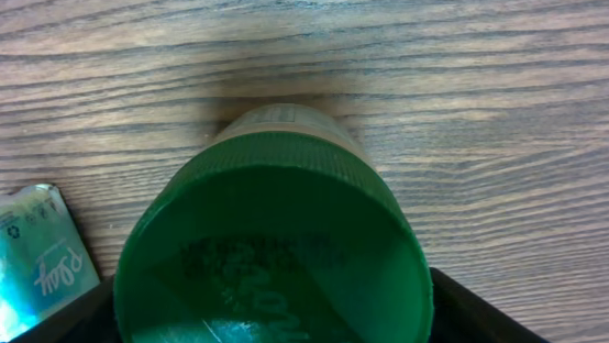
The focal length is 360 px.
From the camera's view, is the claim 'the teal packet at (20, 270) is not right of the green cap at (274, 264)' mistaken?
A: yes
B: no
B
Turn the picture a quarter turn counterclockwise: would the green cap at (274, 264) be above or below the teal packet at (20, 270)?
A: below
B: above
B
